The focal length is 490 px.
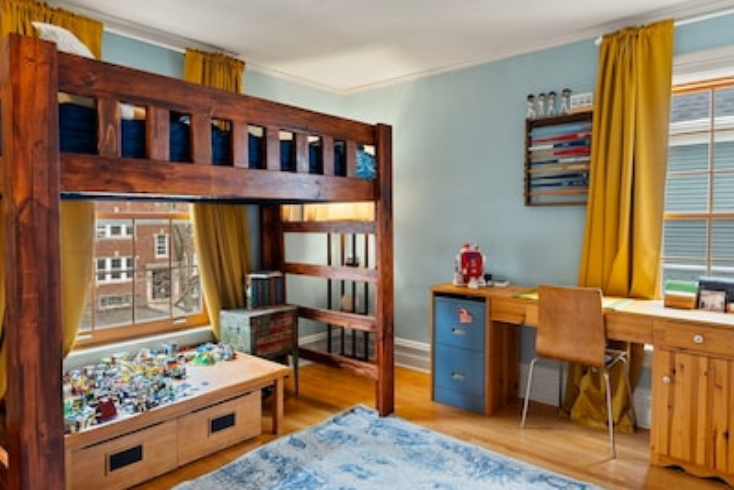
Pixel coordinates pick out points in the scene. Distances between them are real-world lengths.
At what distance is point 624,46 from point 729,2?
0.51 metres

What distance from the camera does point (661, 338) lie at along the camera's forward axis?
8.56ft

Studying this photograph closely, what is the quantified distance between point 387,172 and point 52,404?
2033 mm

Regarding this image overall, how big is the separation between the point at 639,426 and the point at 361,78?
3.19 m

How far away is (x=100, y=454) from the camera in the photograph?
7.04 feet

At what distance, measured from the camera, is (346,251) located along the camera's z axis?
170 inches

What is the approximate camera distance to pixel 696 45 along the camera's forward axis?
283cm

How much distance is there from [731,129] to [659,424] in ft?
5.59

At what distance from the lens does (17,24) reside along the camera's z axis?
2.32 metres

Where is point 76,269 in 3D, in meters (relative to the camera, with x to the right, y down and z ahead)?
(-1.65, 0.14, 2.66)

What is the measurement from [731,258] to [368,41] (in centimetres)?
255

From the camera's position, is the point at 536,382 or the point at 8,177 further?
the point at 536,382

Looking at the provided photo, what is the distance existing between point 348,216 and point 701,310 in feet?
7.92

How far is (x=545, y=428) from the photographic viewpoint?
307cm

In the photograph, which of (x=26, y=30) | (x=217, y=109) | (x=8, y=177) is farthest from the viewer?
(x=26, y=30)

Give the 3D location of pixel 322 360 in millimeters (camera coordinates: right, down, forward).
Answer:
(-312, 758, 3322)

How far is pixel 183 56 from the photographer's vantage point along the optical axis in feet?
10.6

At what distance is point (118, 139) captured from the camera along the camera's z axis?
1.68 m

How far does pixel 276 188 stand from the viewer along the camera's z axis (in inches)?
89.2

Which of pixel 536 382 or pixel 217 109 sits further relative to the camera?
pixel 536 382

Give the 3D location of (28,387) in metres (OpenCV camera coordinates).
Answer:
(-1.10, 0.46, 1.53)

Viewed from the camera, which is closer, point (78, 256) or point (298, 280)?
point (78, 256)

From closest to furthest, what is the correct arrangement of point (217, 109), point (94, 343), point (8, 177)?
1. point (8, 177)
2. point (217, 109)
3. point (94, 343)
